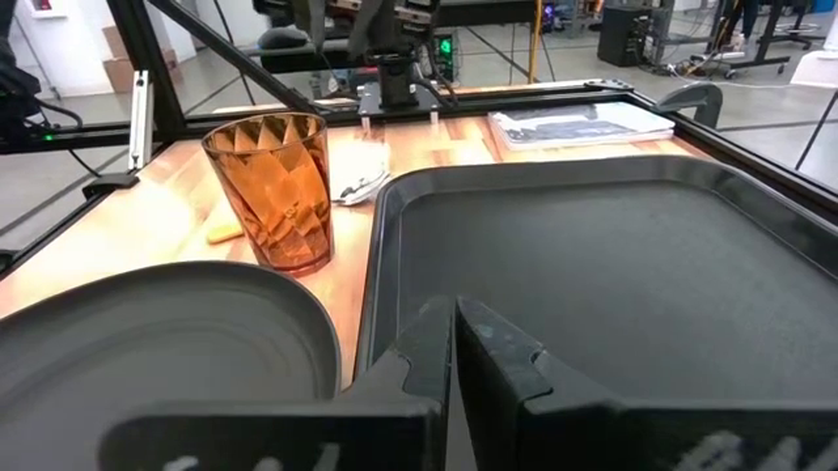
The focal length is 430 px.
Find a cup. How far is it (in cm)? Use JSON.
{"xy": [266, 151], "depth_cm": 28.7}
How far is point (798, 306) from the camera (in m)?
0.281
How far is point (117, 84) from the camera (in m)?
4.540
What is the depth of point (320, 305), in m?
0.238
